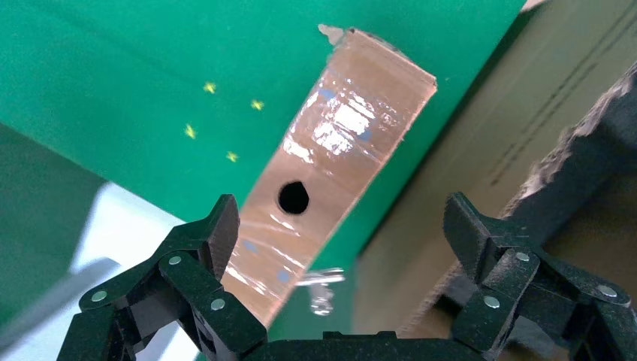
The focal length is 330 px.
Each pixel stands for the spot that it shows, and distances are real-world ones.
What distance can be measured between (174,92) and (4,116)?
25.4 centimetres

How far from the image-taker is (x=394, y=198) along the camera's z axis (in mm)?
419

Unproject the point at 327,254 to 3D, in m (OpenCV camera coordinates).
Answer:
(0.010, 0.098, 0.458)

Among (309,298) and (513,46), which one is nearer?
(513,46)

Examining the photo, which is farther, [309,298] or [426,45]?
[309,298]

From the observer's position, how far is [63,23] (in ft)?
1.27

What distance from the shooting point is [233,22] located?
1.197 feet

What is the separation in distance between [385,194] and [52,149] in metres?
0.46

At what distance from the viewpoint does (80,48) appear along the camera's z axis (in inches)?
15.58

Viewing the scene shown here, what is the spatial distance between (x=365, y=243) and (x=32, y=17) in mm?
495

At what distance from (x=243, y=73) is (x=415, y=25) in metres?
0.20

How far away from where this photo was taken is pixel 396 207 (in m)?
0.42

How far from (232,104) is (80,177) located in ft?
0.87

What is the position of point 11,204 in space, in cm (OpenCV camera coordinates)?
(-47.7, 3.2, 50.1)

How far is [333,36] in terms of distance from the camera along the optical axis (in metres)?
0.36

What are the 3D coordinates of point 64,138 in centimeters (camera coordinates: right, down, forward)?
(-35.0, -6.3, 44.3)

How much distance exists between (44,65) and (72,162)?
12.8 cm

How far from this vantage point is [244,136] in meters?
0.41

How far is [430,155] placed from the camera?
39.4 centimetres

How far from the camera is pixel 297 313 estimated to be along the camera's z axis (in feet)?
1.65
